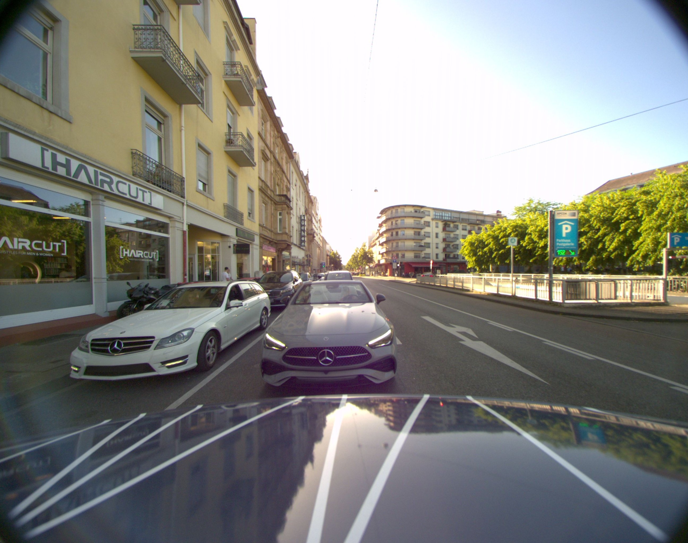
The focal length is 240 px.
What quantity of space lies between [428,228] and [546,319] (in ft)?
191

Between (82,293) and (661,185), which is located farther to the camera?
(661,185)

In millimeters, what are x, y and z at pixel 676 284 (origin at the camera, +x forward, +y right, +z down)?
(14174, 19408, 601)

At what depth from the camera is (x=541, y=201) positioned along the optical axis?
4450 cm

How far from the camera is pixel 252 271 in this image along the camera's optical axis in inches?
708

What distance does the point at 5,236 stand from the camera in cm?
849

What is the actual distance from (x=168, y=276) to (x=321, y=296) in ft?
25.0

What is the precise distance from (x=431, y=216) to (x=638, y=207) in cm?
4864

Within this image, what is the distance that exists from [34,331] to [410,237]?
197ft

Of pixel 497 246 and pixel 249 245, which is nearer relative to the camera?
pixel 249 245

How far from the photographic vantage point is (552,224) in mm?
10237

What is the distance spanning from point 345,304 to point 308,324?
1.76 metres

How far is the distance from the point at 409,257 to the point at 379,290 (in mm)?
41818

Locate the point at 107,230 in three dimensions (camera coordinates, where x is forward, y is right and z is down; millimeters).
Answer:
(7110, -6985, -1284)

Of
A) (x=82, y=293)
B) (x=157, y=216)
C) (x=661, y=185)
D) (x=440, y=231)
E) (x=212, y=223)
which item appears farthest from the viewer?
(x=440, y=231)

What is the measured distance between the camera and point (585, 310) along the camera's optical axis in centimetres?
933

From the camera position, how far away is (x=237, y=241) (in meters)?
15.7

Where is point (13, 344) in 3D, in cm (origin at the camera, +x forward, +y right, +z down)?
(489, -670, 141)

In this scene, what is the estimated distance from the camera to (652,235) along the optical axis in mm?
14497

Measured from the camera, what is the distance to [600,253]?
18901 millimetres

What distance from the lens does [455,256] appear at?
6699cm

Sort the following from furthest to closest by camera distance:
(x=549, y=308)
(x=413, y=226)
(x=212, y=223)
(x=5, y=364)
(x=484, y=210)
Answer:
(x=484, y=210)
(x=413, y=226)
(x=212, y=223)
(x=549, y=308)
(x=5, y=364)

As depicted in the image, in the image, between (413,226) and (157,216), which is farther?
(413,226)
